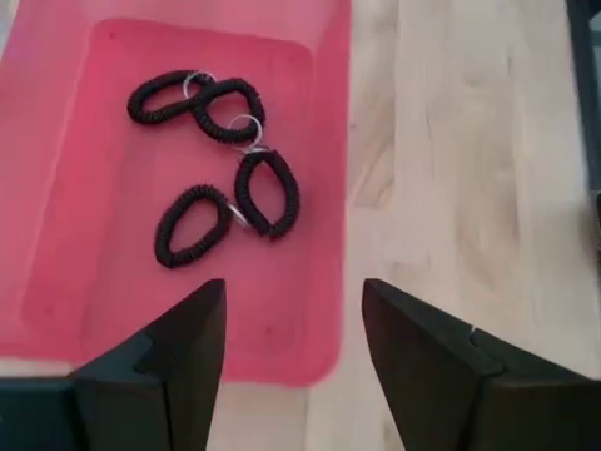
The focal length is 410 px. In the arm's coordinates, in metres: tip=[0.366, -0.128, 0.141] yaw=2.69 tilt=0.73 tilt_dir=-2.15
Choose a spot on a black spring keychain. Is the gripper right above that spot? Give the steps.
Black spring keychain: at (213, 88)
Going straight down, the gripper lands at: (250, 349)
Offset right in the picture: about -0.029 m
Offset up in the picture: about 0.172 m
Picture right, in the arm's axes = (cos(yaw), sin(yaw)) = (cos(2.69), sin(2.69)) = (-0.900, 0.436)
Picture up, in the arm's axes = (-sin(yaw), cos(yaw)) = (-0.436, -0.900)
Move = offset right * picture right + offset up * picture up = -0.029 * (-0.900, 0.436) + 0.172 * (-0.436, -0.900) = (-0.049, -0.167) m
Goal = tip + move = (0.366, -0.128) + (-0.049, -0.167) = (0.317, -0.295) m
Distance to move = sqrt((-0.049)^2 + (-0.167)^2) = 0.174 m
Lined up (within 0.02 m)? 0.174 >= 0.02, so no
